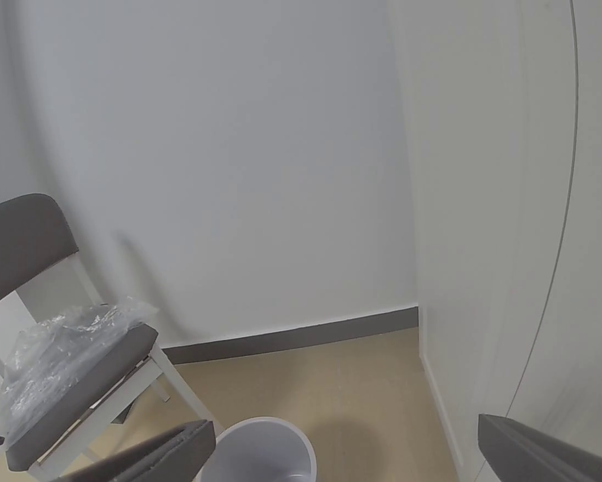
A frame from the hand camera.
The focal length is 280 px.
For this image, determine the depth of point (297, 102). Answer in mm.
Looks like 664 millimetres.

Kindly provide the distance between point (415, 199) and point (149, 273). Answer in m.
They're about 0.835 metres apart.

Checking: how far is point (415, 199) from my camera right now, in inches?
I'd estimate 19.5 inches.

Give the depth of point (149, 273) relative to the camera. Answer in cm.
Close to 89.5 centimetres.

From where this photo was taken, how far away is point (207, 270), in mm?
Around 875 millimetres.

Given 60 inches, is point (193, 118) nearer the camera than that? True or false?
true

